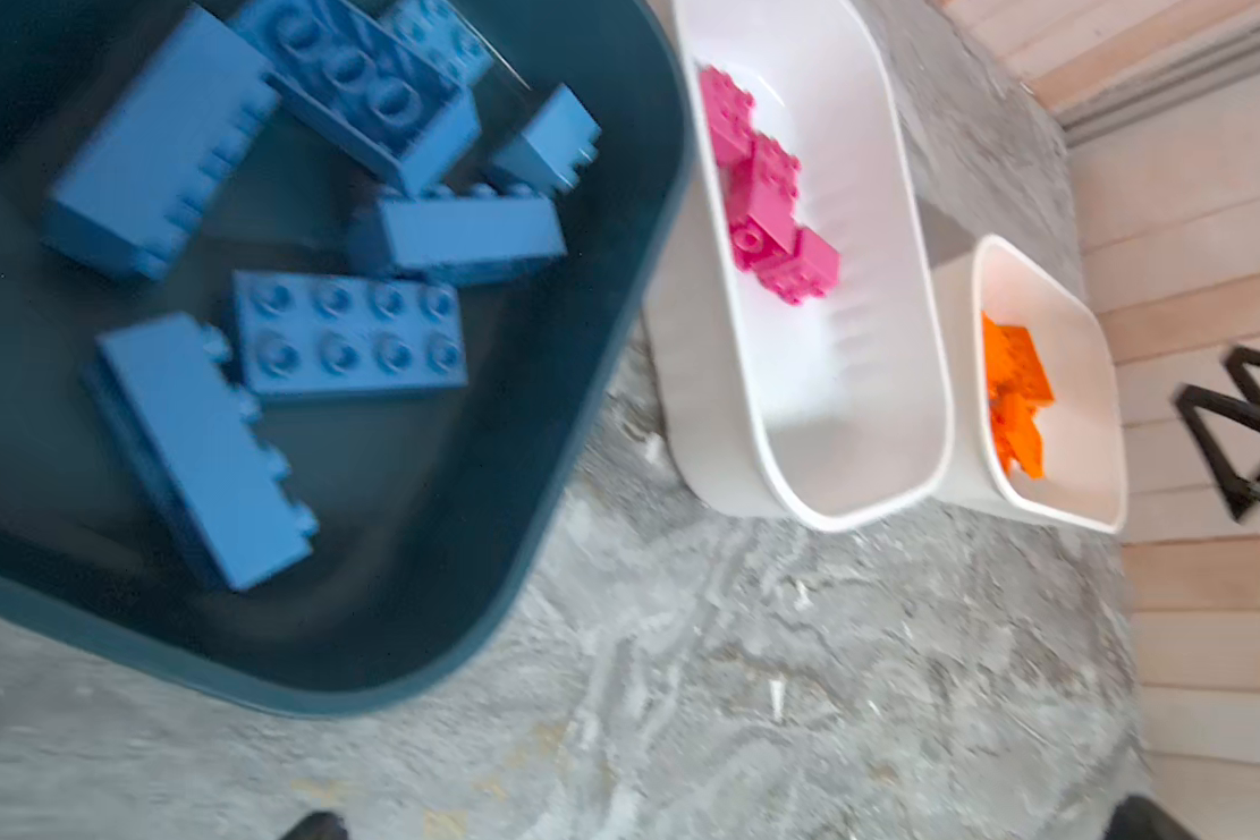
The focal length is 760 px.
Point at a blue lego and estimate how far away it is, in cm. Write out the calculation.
Pixel: (169, 142)
Edge pixels: (84, 264), (246, 42)
Span in the image = √((246 − 84)² + (264 − 42)²) = 275 px
Real span ≈ 6.8 cm
Distance = focal length × real span ÷ span in the image = 760 × 6.8 ÷ 275 = 18.8 cm
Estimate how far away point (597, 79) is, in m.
0.298
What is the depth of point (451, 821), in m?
0.250
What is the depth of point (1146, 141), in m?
0.844
